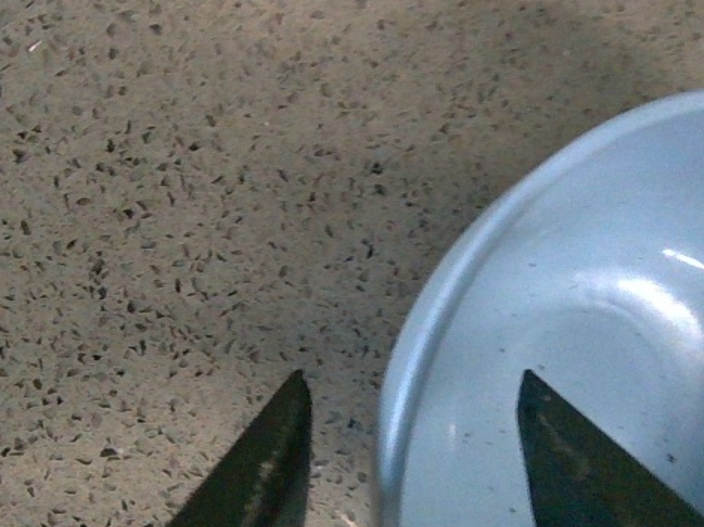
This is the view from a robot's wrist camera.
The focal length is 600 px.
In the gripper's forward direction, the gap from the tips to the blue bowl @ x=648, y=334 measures 4 cm.
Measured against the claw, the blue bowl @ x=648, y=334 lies right.
